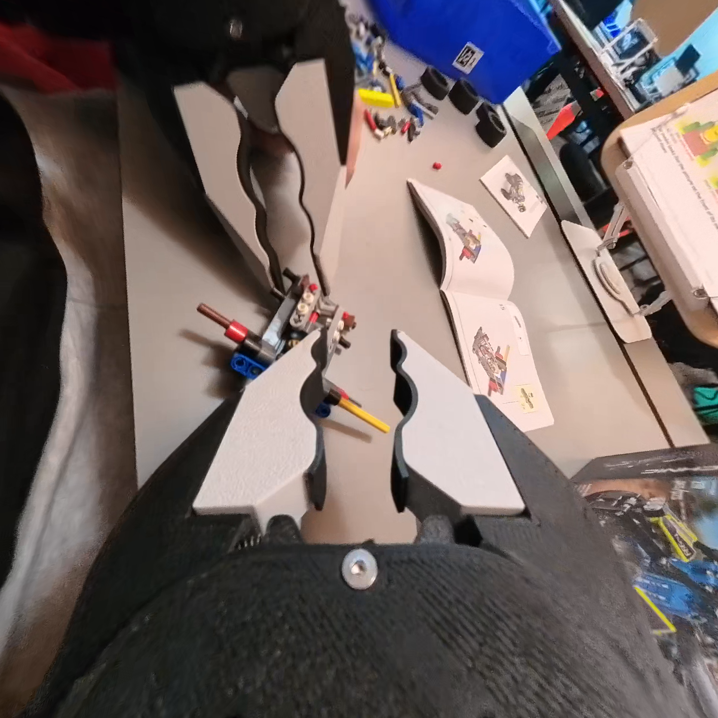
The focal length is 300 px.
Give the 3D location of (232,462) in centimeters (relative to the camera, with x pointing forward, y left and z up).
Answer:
(7.2, 3.0, -2.4)

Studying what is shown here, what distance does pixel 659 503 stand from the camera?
19.0 cm

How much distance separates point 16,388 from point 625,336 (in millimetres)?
652

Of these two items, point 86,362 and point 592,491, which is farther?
point 592,491

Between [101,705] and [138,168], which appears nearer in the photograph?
[101,705]

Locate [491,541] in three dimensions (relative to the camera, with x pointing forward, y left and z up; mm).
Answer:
(57, -25, -34)

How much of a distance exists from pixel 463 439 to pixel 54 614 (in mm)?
214

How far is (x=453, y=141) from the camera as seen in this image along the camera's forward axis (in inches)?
15.85

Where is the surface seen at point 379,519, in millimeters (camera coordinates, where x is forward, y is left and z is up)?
(170, -11, -91)

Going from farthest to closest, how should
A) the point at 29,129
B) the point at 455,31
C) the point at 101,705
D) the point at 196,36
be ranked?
the point at 455,31 > the point at 29,129 > the point at 196,36 > the point at 101,705

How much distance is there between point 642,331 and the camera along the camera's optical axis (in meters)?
0.51

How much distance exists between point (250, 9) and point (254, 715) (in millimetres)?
207

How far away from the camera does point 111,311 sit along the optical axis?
197mm

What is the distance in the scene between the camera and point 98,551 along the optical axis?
0.16 meters

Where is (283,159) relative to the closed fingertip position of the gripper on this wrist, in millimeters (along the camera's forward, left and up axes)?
(79, 58, 139)

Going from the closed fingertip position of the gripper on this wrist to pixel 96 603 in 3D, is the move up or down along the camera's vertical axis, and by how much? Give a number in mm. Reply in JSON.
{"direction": "down", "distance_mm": 54}

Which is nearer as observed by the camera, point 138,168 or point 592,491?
point 138,168

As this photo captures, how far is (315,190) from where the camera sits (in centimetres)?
14.9

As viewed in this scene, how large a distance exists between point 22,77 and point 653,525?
1.15 metres

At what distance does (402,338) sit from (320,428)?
0.07 meters

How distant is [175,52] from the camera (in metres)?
0.13

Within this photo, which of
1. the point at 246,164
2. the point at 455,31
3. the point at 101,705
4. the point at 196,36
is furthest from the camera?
the point at 455,31

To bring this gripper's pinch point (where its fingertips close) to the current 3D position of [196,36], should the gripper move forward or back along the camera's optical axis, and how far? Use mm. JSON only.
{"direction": "back", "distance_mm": 28}

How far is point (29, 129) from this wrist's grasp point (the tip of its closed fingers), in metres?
0.27

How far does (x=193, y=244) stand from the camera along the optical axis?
0.562ft

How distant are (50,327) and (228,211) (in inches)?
4.29

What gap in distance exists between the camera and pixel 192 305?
0.524 feet
